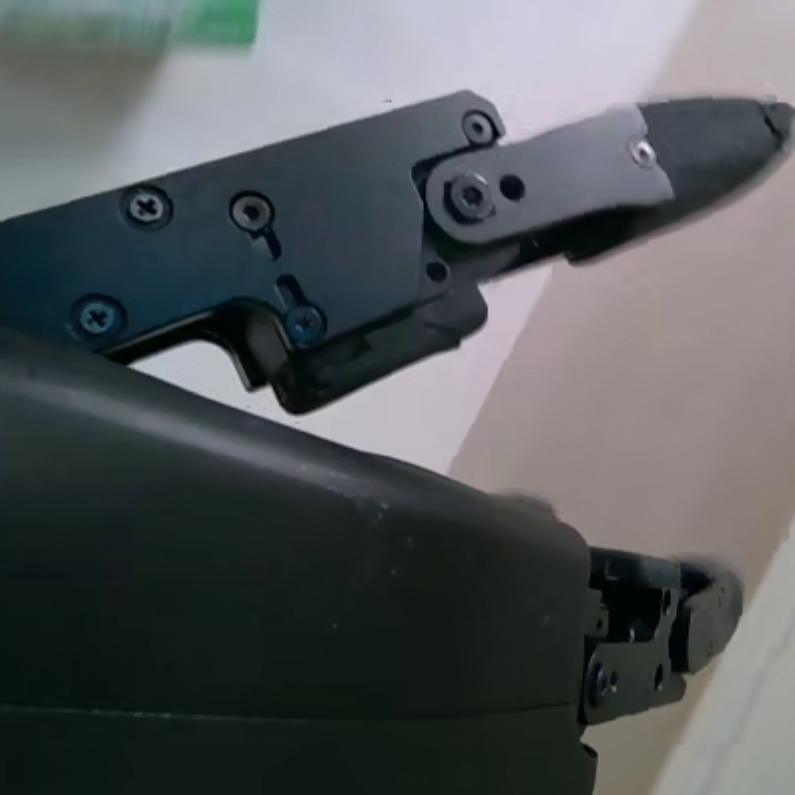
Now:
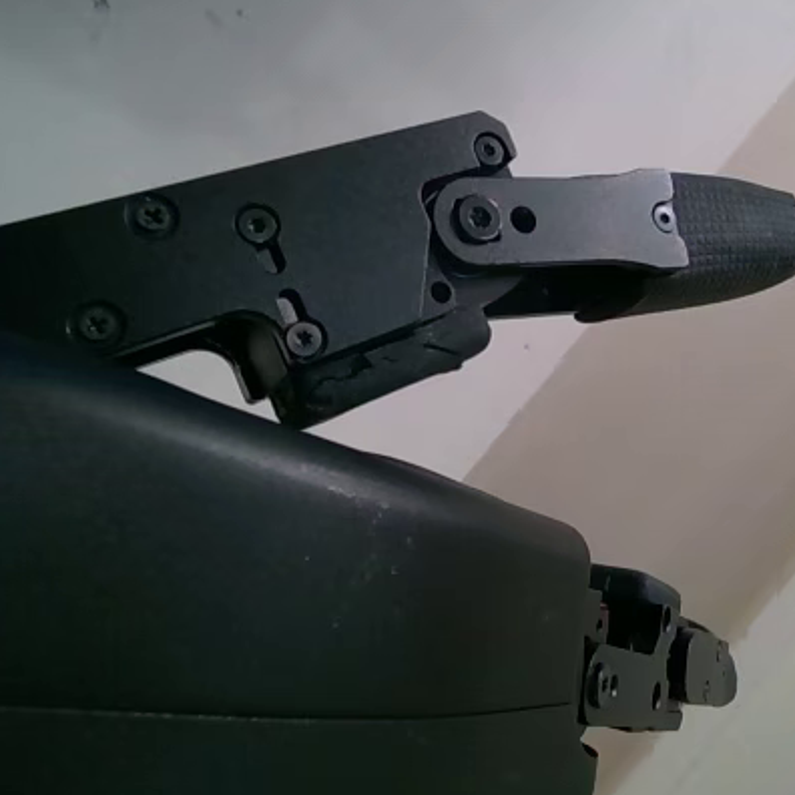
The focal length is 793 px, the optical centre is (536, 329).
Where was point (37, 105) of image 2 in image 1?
out of view
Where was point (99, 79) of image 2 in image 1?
out of view
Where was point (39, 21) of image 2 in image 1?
out of view
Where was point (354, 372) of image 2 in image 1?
on the gripper
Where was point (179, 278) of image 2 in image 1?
on the gripper
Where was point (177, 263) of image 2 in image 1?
on the gripper
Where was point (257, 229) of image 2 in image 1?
on the gripper
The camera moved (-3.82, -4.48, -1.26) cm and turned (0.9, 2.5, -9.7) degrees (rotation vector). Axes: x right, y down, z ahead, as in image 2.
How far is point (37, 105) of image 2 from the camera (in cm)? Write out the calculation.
In image 1: out of view, so can't triangulate
Depth by eye ≈ 15.3 cm
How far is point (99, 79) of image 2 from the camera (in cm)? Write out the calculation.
In image 1: out of view, so can't triangulate
Depth by eye ≈ 16.0 cm
